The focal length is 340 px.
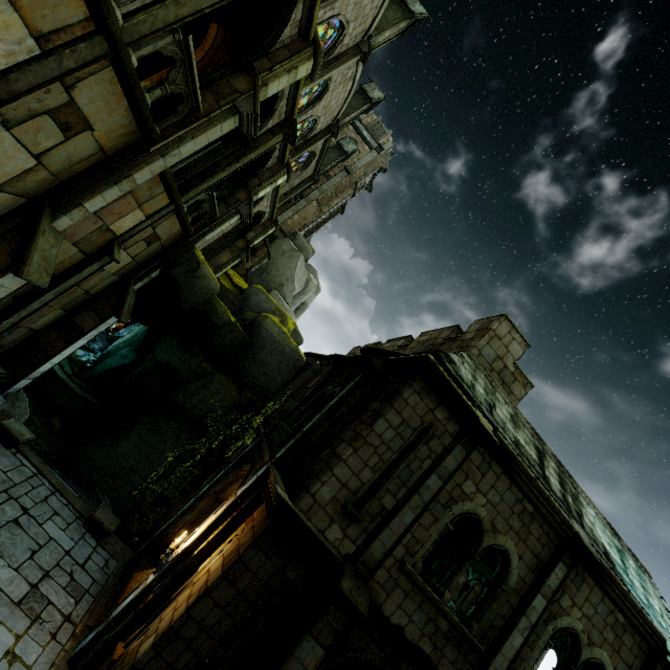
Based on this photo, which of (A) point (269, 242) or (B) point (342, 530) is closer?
(B) point (342, 530)

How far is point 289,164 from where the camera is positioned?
15.4 m

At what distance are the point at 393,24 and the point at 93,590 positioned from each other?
2657 cm

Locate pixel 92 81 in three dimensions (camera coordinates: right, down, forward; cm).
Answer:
(-450, -472, 623)

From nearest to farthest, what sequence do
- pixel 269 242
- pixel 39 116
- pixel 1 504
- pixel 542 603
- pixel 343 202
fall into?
pixel 39 116
pixel 542 603
pixel 1 504
pixel 269 242
pixel 343 202

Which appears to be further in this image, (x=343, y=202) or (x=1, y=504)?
(x=343, y=202)

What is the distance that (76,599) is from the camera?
27.3 ft

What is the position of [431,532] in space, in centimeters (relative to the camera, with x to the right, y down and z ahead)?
(208, 425, 721)

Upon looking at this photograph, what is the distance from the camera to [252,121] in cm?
925

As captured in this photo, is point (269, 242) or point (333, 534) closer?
point (333, 534)

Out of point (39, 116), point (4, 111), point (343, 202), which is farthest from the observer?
point (343, 202)

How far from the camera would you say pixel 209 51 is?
38.0 ft

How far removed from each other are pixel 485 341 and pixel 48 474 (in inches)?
560

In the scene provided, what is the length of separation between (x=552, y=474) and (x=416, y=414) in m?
4.88

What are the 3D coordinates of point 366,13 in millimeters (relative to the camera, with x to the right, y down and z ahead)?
(1505, -15172, 15789)

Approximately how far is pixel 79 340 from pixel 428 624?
46.2 feet

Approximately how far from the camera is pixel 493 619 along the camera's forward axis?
24.2 ft

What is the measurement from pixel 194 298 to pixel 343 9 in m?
14.2

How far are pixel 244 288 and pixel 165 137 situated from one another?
15.7m

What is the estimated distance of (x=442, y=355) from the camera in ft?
25.9

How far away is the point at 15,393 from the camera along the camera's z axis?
40.7 feet

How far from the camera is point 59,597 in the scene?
26.1 ft

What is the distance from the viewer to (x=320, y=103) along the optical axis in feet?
64.8
